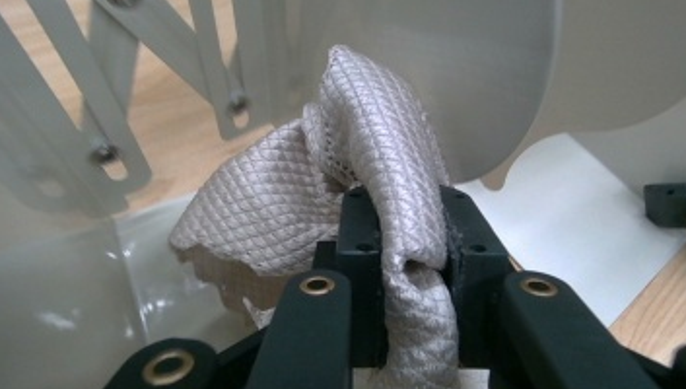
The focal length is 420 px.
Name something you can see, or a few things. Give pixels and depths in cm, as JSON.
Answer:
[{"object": "lattice bars", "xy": [115, 109], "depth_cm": 14.4}]

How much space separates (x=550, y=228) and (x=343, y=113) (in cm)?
15.0

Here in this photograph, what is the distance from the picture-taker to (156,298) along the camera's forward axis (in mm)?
170

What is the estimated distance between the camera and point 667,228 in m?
0.21

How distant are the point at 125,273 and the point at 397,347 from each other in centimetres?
13.7

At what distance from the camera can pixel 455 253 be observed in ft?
0.27

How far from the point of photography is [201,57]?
145 mm

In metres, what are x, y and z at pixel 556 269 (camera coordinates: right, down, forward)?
(0.100, 0.035, 0.192)

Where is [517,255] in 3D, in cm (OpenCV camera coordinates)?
(8.2, 2.9, 19.4)

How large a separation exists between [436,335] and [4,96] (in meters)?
0.14

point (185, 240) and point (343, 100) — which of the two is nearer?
point (343, 100)

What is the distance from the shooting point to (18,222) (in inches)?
7.10

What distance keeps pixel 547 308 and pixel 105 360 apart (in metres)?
0.16

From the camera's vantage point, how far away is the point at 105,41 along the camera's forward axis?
0.412ft

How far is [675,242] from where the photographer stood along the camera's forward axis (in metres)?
0.21

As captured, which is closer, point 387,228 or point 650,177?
point 387,228

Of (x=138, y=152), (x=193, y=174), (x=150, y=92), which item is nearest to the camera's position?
(x=138, y=152)

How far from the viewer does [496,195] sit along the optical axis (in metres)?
0.21
